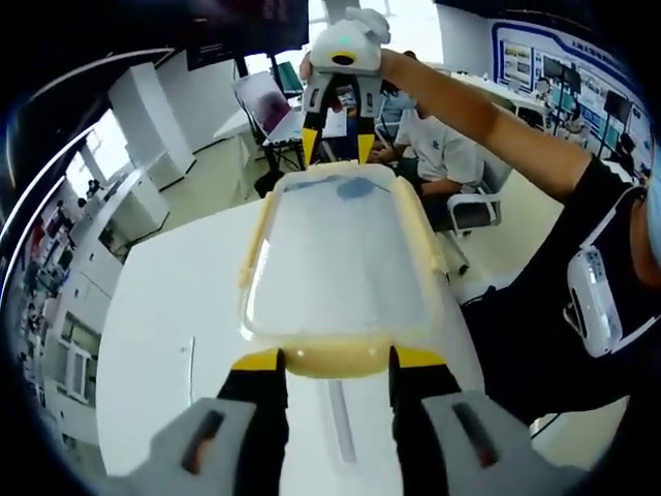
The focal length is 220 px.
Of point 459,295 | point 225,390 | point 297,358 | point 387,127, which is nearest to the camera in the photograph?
point 225,390

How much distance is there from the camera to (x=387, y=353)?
10.7 centimetres

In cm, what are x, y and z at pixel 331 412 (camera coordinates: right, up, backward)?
(-0.8, -27.0, -28.0)

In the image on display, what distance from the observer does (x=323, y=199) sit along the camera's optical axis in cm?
22.5

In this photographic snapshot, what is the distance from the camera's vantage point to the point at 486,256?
3.949 feet

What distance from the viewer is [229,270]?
1.679 ft

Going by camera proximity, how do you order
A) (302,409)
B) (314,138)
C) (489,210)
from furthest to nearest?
(489,210), (302,409), (314,138)

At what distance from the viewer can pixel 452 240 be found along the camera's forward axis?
4.096ft

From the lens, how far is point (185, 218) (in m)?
2.113

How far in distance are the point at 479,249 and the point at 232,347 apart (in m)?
1.481

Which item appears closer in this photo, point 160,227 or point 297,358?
point 297,358

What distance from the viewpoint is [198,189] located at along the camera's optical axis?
8.271ft

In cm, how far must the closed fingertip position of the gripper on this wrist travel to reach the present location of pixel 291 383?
28.2

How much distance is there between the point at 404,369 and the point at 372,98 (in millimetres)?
268

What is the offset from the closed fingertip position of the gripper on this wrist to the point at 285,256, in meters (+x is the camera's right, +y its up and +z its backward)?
(-0.043, 0.042, -0.067)

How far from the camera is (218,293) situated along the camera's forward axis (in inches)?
18.51

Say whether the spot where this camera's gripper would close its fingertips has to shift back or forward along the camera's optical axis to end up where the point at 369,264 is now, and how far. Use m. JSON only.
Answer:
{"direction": "forward", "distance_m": 0.057}

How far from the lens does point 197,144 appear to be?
3.622 m

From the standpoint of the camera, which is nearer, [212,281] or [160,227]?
[212,281]

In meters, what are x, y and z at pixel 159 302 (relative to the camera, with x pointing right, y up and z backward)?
(-0.534, -0.166, -0.482)

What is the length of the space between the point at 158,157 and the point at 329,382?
3549mm

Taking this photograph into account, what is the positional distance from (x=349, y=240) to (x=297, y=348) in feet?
0.364

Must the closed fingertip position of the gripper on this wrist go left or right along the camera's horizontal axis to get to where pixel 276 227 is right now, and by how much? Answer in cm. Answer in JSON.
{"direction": "left", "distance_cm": 5.6}

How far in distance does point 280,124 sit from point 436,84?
60.4cm

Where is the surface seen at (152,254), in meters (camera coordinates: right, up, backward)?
(-0.732, -0.030, -0.638)

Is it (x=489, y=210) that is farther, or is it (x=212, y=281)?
(x=489, y=210)

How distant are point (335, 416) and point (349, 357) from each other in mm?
272
